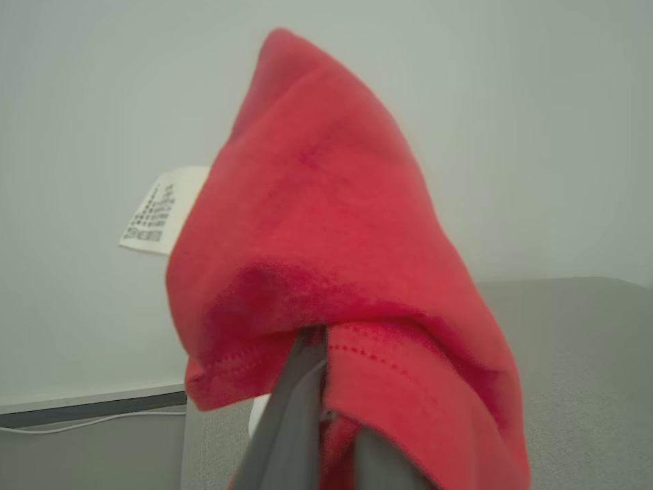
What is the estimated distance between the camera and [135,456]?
2.245 ft

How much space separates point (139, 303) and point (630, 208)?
1.46 metres

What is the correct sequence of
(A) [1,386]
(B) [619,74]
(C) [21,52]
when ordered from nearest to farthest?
(C) [21,52], (A) [1,386], (B) [619,74]

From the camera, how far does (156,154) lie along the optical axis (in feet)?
2.08

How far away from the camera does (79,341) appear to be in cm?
69.4

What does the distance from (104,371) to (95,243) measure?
11.83 inches

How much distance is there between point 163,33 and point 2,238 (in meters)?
0.46

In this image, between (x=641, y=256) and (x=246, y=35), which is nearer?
(x=246, y=35)

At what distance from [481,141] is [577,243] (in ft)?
1.76

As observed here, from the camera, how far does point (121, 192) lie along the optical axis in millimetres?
637

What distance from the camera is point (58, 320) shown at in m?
0.67

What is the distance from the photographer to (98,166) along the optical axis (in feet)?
2.01

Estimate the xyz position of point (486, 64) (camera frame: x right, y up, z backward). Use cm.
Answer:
(34.7, 39.2, -74.8)

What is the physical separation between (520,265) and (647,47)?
25.31 inches

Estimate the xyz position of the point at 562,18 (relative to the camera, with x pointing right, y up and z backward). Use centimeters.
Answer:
(52.8, 50.9, -76.1)

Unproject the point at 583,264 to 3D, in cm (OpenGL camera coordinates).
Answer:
(84.8, -6.3, -108.0)

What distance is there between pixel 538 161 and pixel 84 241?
1.06 m

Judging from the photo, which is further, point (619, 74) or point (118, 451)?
point (619, 74)

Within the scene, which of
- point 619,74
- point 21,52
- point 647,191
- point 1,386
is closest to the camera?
point 21,52

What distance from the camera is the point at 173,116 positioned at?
2.051 feet

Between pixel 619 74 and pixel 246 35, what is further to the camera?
pixel 619 74

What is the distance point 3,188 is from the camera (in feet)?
1.90

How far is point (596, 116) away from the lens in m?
0.89
